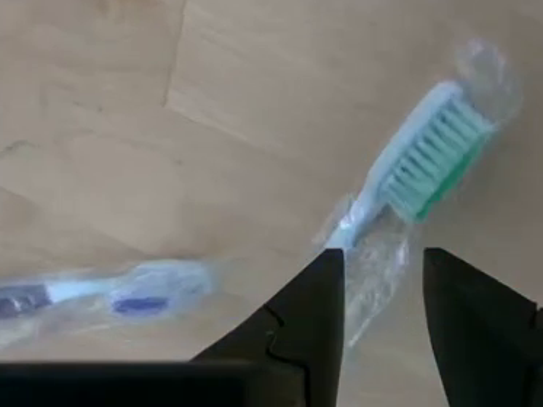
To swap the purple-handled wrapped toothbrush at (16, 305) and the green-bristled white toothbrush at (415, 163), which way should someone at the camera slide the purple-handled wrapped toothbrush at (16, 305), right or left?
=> right
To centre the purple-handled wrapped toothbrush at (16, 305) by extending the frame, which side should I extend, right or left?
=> left
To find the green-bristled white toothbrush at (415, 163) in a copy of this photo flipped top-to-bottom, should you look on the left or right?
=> right
